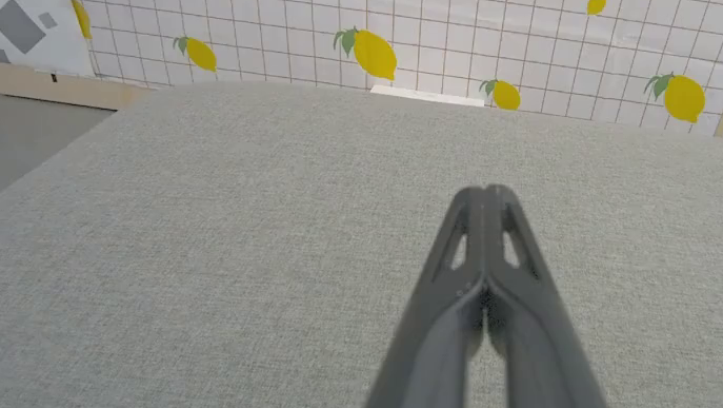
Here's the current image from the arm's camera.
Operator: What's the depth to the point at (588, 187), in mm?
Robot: 346 millimeters.
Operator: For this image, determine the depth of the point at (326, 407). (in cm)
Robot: 23.3 centimeters.
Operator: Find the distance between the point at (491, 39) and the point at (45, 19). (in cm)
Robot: 88.1 centimeters.
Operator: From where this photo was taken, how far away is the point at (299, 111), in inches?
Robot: 18.1 inches.
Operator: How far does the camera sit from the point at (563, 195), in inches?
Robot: 13.3 inches.
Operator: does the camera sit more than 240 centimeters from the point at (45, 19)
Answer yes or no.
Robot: No.
